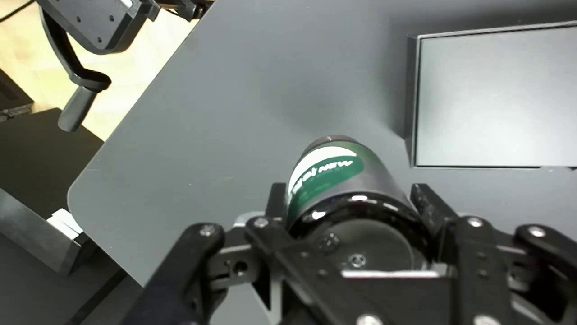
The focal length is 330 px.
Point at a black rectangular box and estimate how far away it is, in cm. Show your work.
Position in the image: (492, 115)
Edge pixels: (491, 29), (491, 167)
Apparent size = 167 − 29 = 138 px
True size ≈ 10.1 cm
Distance from the camera = focal length × true size ÷ apparent size = 330 × 10.1 ÷ 138 = 24.2 cm
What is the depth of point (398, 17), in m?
0.299
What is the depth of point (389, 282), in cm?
9.3
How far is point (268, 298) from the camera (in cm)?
10.8
